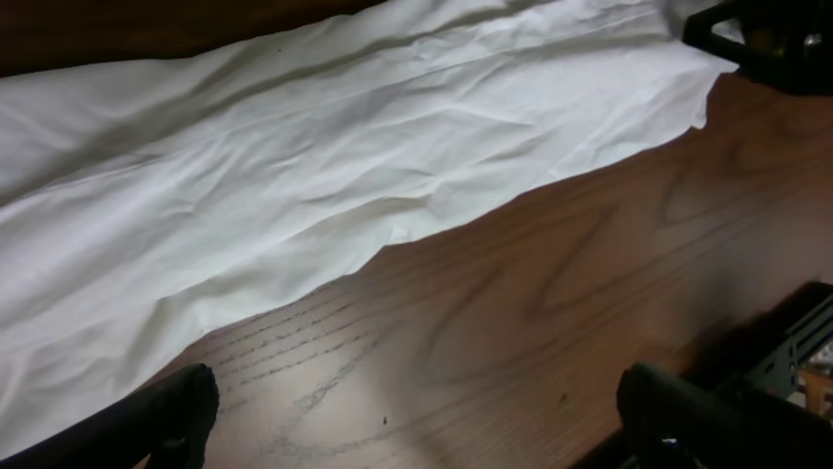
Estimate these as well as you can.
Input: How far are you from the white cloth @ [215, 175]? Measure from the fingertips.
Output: 6.5 inches.
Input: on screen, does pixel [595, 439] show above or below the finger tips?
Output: Below.
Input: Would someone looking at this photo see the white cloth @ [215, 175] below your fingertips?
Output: No.
